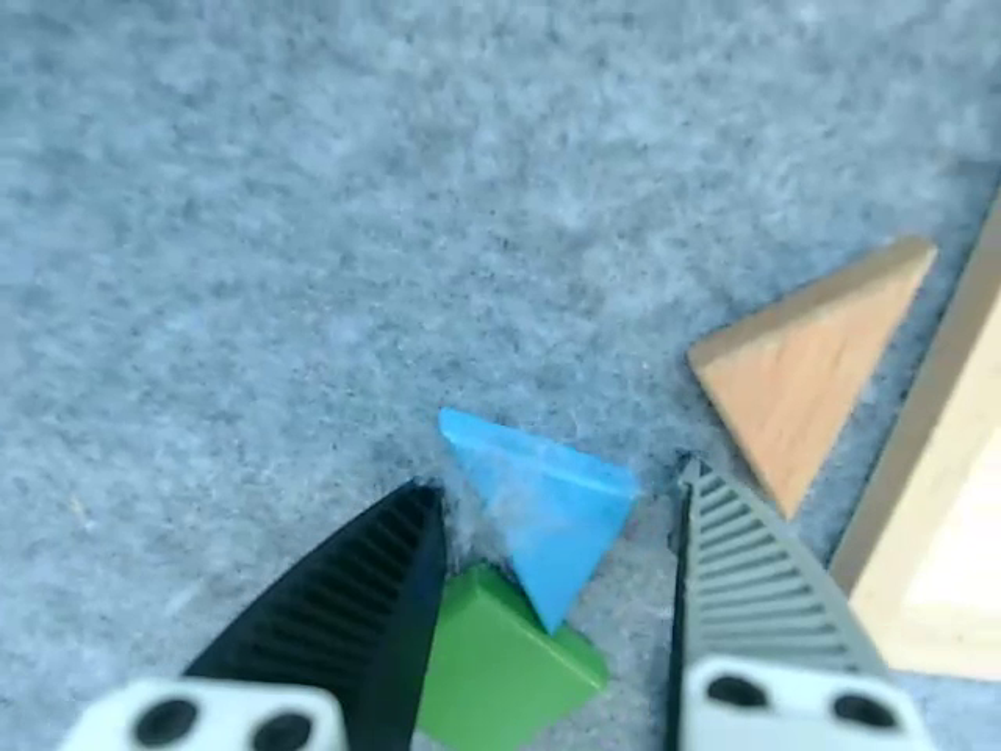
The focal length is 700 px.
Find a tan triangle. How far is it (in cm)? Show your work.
Position in the image: (784, 374)
Opposite edges: (747, 318), (865, 382)
Span in pixels = √((865 − 747)² + (382 − 318)²) = 134 px
Actual span ≈ 1.8 cm
Distance from the camera = focal length × actual span ÷ span in pixels = 700 × 1.8 ÷ 134 = 9.4 cm
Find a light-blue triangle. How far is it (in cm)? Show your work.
Position in the image: (560, 501)
Opposite edges: (497, 521), (608, 463)
Span in pixels = √((608 − 497)² + (521 − 463)²) = 125 px
Actual span ≈ 2.1 cm
Distance from the camera = focal length × actual span ÷ span in pixels = 700 × 2.1 ÷ 125 = 11.8 cm
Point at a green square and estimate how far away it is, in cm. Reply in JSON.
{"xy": [502, 679], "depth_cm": 12.8}
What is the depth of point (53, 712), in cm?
14.7
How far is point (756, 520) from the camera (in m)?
0.103
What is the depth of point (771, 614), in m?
0.086
